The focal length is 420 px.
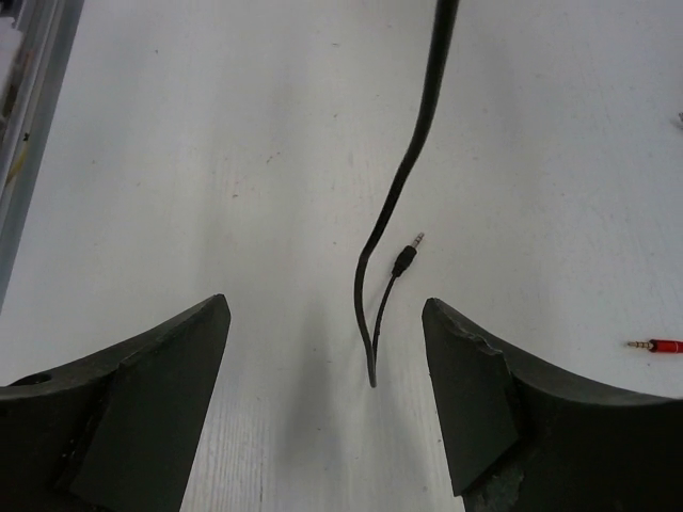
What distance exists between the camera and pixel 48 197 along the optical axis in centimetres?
26.8

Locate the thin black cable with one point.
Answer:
(411, 159)

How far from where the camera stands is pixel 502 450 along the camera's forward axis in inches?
3.15

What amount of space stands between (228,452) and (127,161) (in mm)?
197

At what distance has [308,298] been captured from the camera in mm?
241

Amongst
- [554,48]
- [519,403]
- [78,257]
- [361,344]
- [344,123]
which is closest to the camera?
[519,403]

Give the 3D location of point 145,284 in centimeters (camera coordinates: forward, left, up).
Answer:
(24.5, 11.6, -1.3)

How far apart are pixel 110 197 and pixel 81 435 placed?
237 millimetres

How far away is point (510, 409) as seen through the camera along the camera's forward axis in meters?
0.076

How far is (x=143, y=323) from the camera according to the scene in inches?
9.29

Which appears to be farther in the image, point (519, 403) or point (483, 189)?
point (483, 189)

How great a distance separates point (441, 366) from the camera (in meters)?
0.128

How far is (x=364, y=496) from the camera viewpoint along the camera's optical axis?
20.3 cm

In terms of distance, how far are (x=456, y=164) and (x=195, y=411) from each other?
8.66 inches

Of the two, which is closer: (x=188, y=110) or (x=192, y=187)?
(x=192, y=187)

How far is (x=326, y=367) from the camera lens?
8.90 inches

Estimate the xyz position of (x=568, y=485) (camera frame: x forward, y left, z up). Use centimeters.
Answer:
(6.1, -3.3, -3.3)

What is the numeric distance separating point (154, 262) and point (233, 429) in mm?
109
